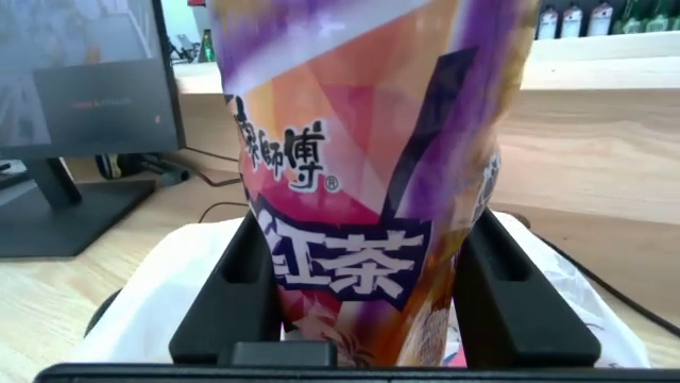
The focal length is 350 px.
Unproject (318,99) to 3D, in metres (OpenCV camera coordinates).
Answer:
(-0.004, -0.015, 0.057)

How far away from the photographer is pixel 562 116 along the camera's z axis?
13.75 inches

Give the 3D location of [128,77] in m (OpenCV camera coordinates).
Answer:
(-0.247, -0.135, 0.399)

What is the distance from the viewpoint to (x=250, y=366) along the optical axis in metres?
0.06

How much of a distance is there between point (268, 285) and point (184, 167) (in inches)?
23.17

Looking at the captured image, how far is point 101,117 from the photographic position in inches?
16.30

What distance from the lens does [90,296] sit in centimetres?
35.2

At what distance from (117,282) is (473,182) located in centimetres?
41.1

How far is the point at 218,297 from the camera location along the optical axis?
7.7 centimetres

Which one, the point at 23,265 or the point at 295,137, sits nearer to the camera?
the point at 295,137

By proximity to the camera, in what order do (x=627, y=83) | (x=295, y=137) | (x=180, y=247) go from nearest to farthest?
(x=295, y=137) < (x=180, y=247) < (x=627, y=83)

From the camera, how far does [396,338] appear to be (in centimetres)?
8.4

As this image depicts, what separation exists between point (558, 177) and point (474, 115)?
383mm

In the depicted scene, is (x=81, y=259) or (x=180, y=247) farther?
(x=81, y=259)

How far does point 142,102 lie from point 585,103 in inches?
18.83

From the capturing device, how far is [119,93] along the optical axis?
0.41 metres

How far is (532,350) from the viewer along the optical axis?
2.43 inches

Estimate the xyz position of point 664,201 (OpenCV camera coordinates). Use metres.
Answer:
(0.329, 0.008, 0.350)

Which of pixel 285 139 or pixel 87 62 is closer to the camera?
pixel 285 139

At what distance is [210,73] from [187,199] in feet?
0.71

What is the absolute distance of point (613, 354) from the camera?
0.629 ft

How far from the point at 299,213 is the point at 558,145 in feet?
1.26

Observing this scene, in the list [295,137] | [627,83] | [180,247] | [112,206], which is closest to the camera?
[295,137]
